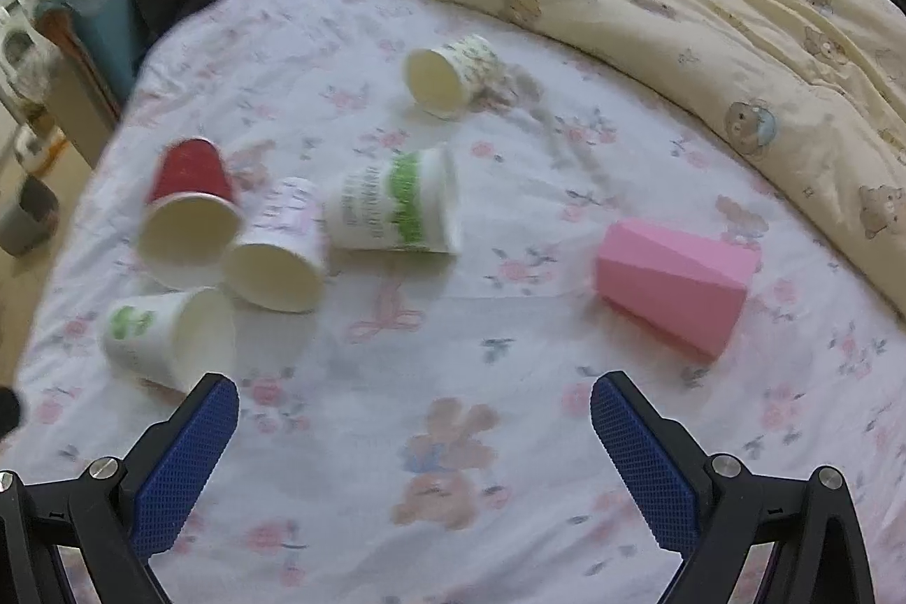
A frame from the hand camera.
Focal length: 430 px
Direction check: does moving the green-banded white cup near column 393, row 204 to the red ribbed cup near column 191, row 207 mean going left or right in the image?
Answer: left
I need the pink faceted cup near column 673, row 282 at the red ribbed cup near column 191, row 207. Do I move it left or right in the picture?
Answer: left
Thinking about the green globe, would the small cup near column 448, row 75 need to go farther away from the camera or closer to the camera to end up in the same spot?
Answer: closer
To get the floral cup near column 282, row 249 over to the pink faceted cup near column 673, row 282, would it have to go right or left in the image?
Answer: right
